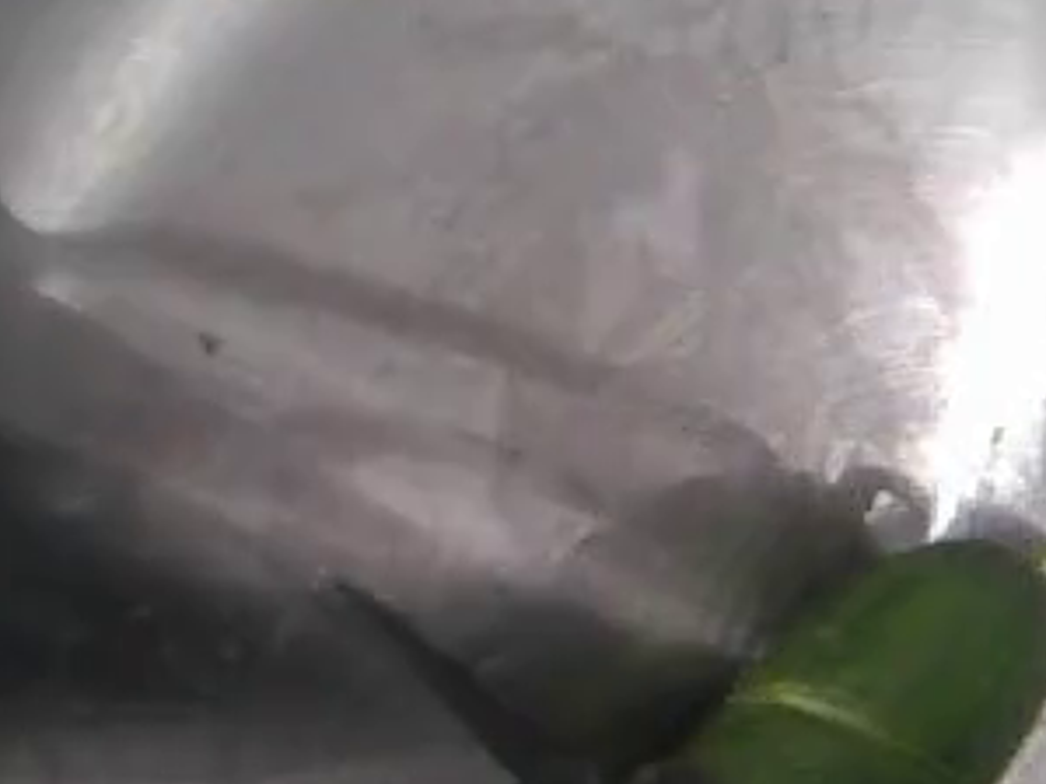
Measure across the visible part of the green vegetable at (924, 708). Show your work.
Physical size ≈ 2.5 cm
Opposite edges: (808, 614), (1003, 773)
Apparent size = √((1003 - 808)² + (773 - 614)²) = 252 px
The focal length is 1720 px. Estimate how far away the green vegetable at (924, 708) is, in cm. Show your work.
Distance = focal length · physical size / apparent size = 1720 · 2.5 / 252 = 17.1 cm
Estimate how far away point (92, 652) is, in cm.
13.4
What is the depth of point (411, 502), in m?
0.149
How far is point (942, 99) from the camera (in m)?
0.180
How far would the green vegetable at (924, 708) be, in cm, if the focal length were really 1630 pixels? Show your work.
Distance = focal length · physical size / apparent size = 1630 · 2.5 / 252 = 16.2 cm
